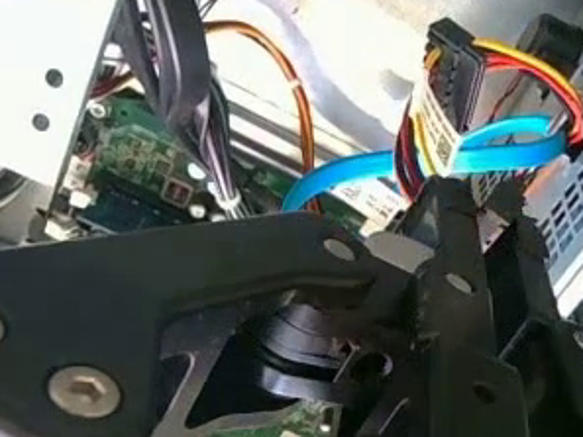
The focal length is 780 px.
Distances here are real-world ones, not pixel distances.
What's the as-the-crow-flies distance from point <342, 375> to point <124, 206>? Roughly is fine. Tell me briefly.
The distance of point <342, 375> from point <124, 206> is about 229 millimeters.
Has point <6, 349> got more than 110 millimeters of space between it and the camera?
no
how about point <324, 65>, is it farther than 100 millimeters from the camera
yes
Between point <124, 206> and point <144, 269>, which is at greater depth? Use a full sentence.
Of point <124, 206> and point <144, 269>, the one farther from the camera is point <124, 206>.
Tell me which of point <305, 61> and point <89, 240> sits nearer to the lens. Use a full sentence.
Of the two, point <305, 61> and point <89, 240>, the one nearest the camera is point <89, 240>.
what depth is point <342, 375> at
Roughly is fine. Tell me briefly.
From the lens, point <342, 375> is about 110 millimeters away.
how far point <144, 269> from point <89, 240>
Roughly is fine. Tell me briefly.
Point <144, 269> and point <89, 240> sit about 7 millimeters from each other.
